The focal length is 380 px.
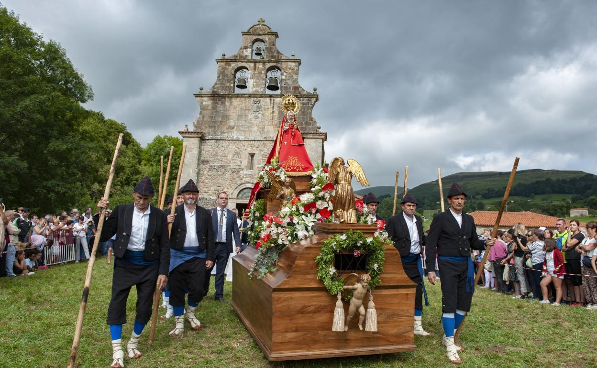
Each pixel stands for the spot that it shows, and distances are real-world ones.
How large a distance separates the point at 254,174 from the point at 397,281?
16593 mm

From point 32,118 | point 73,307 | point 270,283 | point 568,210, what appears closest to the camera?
point 270,283

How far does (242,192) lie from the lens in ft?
67.0

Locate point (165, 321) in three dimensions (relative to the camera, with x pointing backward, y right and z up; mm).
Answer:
(-5910, -2055, -2129)

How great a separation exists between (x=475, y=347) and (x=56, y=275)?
9.89 meters

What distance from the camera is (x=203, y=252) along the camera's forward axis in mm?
5609

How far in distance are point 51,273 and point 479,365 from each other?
34.1 ft

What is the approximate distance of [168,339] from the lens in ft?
16.8

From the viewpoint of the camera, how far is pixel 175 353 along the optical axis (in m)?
4.54

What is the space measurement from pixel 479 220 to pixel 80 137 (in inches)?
1440

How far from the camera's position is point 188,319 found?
5637 mm

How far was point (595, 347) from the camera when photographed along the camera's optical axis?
5094 millimetres

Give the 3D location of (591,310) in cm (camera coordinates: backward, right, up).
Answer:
(-731, 560, -241)

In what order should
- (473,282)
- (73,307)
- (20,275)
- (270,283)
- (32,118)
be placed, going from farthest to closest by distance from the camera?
1. (32,118)
2. (20,275)
3. (73,307)
4. (473,282)
5. (270,283)

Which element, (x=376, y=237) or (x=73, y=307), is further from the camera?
(x=73, y=307)

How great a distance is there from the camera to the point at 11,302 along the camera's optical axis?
6.58 meters

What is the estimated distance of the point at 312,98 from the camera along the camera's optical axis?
20.9m

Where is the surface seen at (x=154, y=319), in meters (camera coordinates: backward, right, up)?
(-4.98, -1.87, -1.76)

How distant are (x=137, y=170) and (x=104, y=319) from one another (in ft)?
117

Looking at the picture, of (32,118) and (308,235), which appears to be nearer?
(308,235)

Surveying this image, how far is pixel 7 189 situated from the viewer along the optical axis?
16516mm

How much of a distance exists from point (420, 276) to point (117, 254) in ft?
13.7

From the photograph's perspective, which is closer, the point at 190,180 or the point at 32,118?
the point at 190,180
